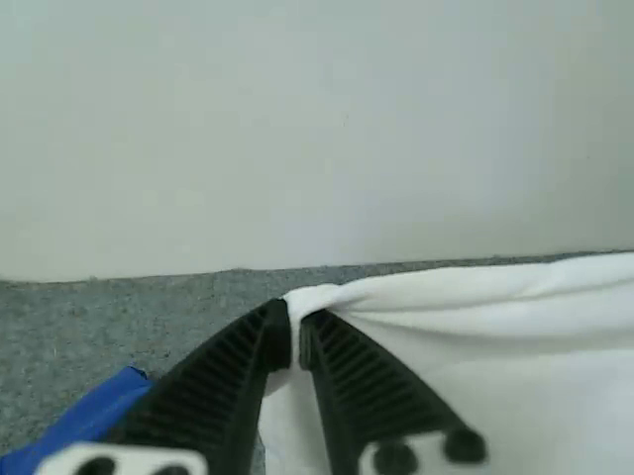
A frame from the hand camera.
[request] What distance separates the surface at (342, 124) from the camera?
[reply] I'd estimate 459 millimeters.
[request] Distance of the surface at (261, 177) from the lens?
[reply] Maybe 490 millimeters.
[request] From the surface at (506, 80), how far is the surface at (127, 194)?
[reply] The distance is about 413 millimeters.
